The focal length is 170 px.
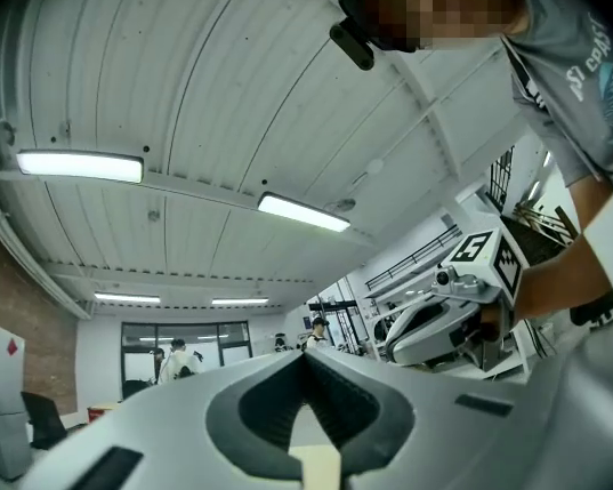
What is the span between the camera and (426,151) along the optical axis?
78.71 inches

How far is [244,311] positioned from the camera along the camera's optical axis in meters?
4.858

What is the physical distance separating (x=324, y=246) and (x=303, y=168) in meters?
1.762

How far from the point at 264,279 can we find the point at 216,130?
121.54 inches

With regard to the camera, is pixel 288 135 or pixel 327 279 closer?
pixel 288 135

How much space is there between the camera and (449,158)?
2.034 m

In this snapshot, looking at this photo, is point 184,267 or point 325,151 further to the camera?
point 184,267

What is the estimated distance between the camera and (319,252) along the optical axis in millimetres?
3471

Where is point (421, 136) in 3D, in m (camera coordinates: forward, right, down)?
(1.787, 1.446, -1.404)

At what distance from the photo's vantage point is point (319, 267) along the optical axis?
4.080 metres

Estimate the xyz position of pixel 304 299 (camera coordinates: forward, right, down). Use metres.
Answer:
(4.962, -0.067, 1.637)

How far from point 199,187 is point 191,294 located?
9.921ft

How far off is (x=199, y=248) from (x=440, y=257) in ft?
12.076

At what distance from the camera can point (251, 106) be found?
1193 millimetres

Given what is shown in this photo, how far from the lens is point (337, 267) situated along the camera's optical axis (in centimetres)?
423.1

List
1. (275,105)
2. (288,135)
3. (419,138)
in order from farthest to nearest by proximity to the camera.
1. (419,138)
2. (288,135)
3. (275,105)

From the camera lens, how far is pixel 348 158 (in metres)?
1.873

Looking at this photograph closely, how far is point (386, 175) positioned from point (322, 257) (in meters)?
2.056

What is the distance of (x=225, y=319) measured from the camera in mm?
4486

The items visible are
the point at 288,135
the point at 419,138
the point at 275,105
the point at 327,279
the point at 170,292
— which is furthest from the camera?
the point at 327,279

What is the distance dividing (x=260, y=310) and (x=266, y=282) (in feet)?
5.061

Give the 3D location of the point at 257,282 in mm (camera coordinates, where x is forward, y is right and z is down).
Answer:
(3730, -1111, 842)

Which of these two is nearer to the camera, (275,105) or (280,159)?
(275,105)
